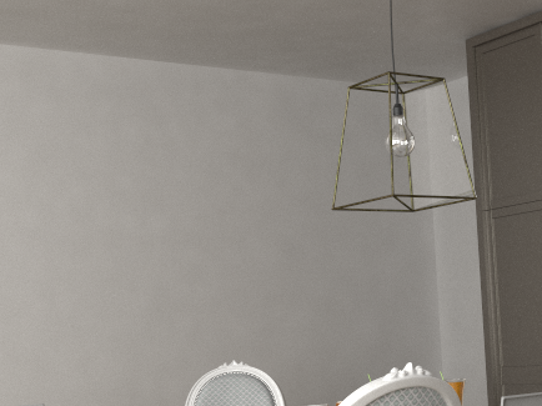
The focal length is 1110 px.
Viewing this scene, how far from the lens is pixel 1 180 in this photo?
5.45 m

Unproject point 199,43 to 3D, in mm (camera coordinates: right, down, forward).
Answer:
(-342, -777, 5627)

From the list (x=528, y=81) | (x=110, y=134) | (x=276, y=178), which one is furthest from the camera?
(x=276, y=178)

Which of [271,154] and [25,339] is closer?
[25,339]

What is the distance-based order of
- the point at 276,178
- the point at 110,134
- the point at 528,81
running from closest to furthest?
the point at 528,81 < the point at 110,134 < the point at 276,178

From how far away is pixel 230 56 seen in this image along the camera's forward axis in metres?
5.91

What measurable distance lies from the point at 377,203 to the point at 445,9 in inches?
64.8

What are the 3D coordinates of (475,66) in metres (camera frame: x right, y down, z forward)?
(1.04, -0.69, 5.65)

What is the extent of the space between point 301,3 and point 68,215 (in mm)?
1572

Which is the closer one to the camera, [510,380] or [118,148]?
[510,380]

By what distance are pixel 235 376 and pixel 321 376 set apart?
2386 mm

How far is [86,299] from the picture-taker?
18.3 feet

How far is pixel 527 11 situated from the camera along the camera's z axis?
5247mm

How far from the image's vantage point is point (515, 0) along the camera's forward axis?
5067mm

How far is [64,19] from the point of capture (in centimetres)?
518

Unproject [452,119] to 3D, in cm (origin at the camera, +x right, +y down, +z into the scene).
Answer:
(53, -25, 325)

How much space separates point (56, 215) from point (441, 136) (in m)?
2.74

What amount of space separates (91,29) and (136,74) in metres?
0.57

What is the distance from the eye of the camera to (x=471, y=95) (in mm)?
5648

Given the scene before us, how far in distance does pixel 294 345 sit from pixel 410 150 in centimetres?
304

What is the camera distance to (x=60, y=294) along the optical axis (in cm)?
551

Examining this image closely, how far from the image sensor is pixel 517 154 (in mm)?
5381

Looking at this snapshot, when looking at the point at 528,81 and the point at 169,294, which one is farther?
the point at 169,294
